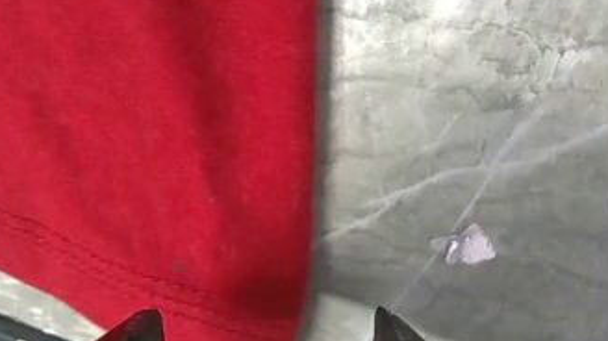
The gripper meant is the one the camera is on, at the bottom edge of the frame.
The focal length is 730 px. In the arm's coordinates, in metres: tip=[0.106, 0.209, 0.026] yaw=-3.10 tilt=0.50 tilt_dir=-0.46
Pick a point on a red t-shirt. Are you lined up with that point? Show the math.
Red t-shirt: at (2, 30)
Spot straight below the gripper: (291, 292)
Offset right in the image: about -0.064 m
Offset up in the image: about 0.050 m
Image right, in the arm's axes = (cos(yaw), sin(yaw)) = (cos(-3.10), sin(-3.10)) = (-0.999, -0.042)
Image up, in the arm's axes = (-sin(yaw), cos(yaw)) = (0.042, -0.999)
Move = offset right * image right + offset up * image up = -0.064 * (-0.999, -0.042) + 0.050 * (0.042, -0.999) = (0.066, -0.047) m
Target = tip + move = (0.106, 0.209) + (0.066, -0.047) = (0.172, 0.162) m
Length of the move = sqrt(0.066^2 + (-0.047)^2) = 0.081 m
Lined up (within 0.02 m)? 0.081 >= 0.02, so no
